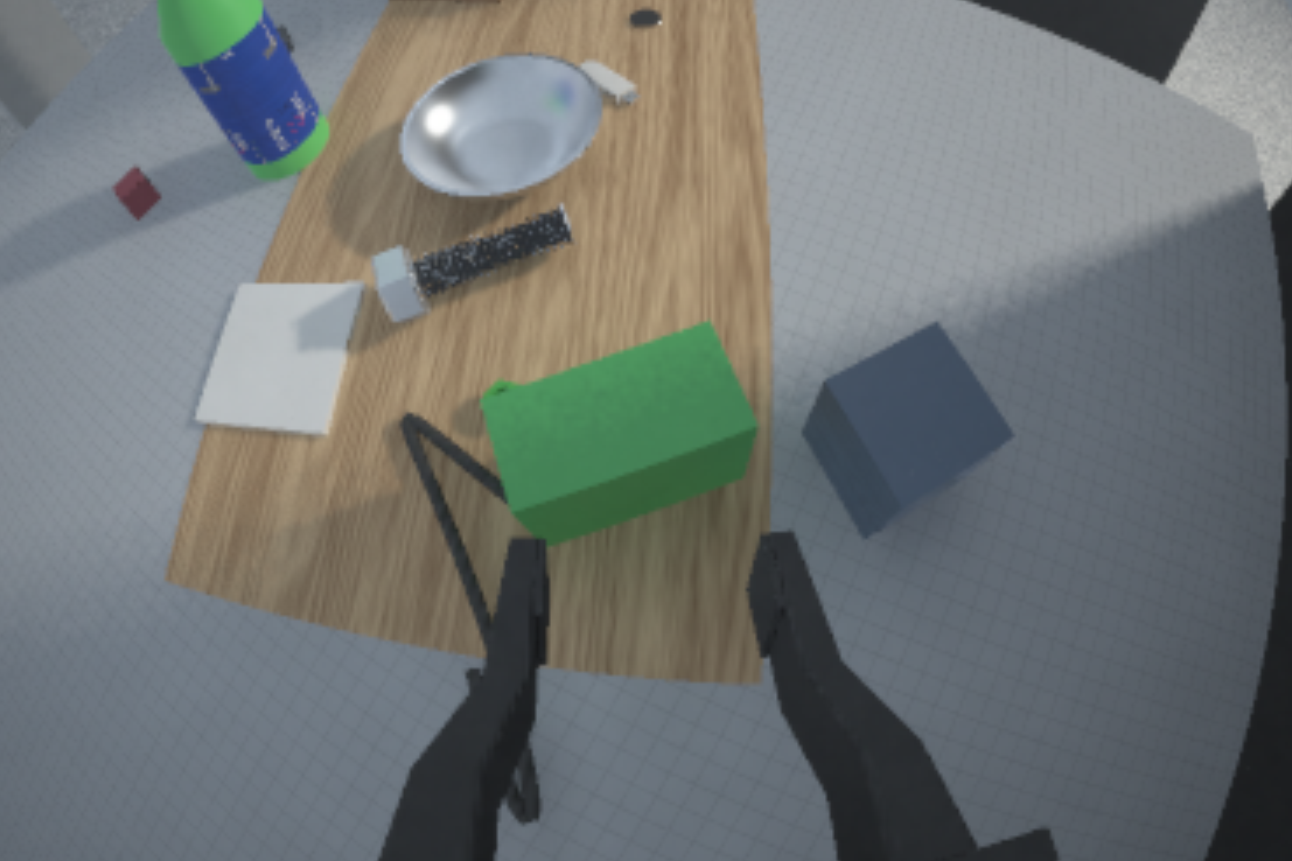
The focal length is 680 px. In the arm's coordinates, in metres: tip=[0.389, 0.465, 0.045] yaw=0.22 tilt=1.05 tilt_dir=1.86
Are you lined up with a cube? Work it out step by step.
Cube: pixel (901, 428)
Going straight down, the gripper lands at: (666, 620)
Gap right in the picture ≈ 0.081 m
Gap up in the picture ≈ 0.051 m
Picture right, in the arm's axes = (cos(yaw), sin(yaw)) = (cos(0.22), sin(0.22)) = (0.976, 0.218)
Picture up, in the arm's axes = (-sin(yaw), cos(yaw)) = (-0.218, 0.976)
Move = gap right * picture right + gap up * picture up = 0.081 * (0.976, 0.218) + 0.051 * (-0.218, 0.976) = (0.068, 0.067) m
Goal = tip + move = (0.389, 0.465) + (0.068, 0.067) = (0.457, 0.532) m
Distance to move = sqrt(0.068^2 + 0.067^2) = 0.095 m
Lined up (within 0.02 m)? 0.095 >= 0.02, so no
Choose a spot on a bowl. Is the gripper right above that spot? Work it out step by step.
Bowl: pixel (502, 127)
Going straight down, the gripper lands at: (666, 620)
Gap right in the picture ≈ -0.074 m
Gap up in the picture ≈ 0.250 m
Picture right, in the arm's axes = (cos(yaw), sin(yaw)) = (cos(0.22), sin(0.22)) = (0.976, 0.218)
Picture up, in the arm's axes = (-sin(yaw), cos(yaw)) = (-0.218, 0.976)
Move = gap right * picture right + gap up * picture up = -0.074 * (0.976, 0.218) + 0.250 * (-0.218, 0.976) = (-0.127, 0.228) m
Goal = tip + move = (0.389, 0.465) + (-0.127, 0.228) = (0.262, 0.693) m
Distance to move = sqrt((-0.127)^2 + 0.228^2) = 0.261 m
Lined up (within 0.02 m)? 0.261 >= 0.02, so no
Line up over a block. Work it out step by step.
Block: pixel (621, 435)
Going straight down, the gripper lands at: (666, 620)
Gap right in the picture ≈ -0.011 m
Gap up in the picture ≈ 0.053 m
Picture right, in the arm's axes = (cos(yaw), sin(yaw)) = (cos(0.22), sin(0.22)) = (0.976, 0.218)
Picture up, in the arm's axes = (-sin(yaw), cos(yaw)) = (-0.218, 0.976)
Move = gap right * picture right + gap up * picture up = -0.011 * (0.976, 0.218) + 0.053 * (-0.218, 0.976) = (-0.022, 0.049) m
Goal = tip + move = (0.389, 0.465) + (-0.022, 0.049) = (0.367, 0.514) m
Distance to move = sqrt((-0.022)^2 + 0.049^2) = 0.054 m
Lined up before the move (within 0.02 m)? 0.054 >= 0.02, so no
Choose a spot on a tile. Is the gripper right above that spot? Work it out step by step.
Tile: pixel (281, 358)
Going straight down, the gripper lands at: (666, 620)
Gap right in the picture ≈ -0.176 m
Gap up in the picture ≈ 0.117 m
Picture right, in the arm's axes = (cos(yaw), sin(yaw)) = (cos(0.22), sin(0.22)) = (0.976, 0.218)
Picture up, in the arm's axes = (-sin(yaw), cos(yaw)) = (-0.218, 0.976)
Move = gap right * picture right + gap up * picture up = -0.176 * (0.976, 0.218) + 0.117 * (-0.218, 0.976) = (-0.197, 0.076) m
Goal = tip + move = (0.389, 0.465) + (-0.197, 0.076) = (0.192, 0.541) m
Distance to move = sqrt((-0.197)^2 + 0.076^2) = 0.211 m
Lined up (within 0.02 m)? 0.211 >= 0.02, so no
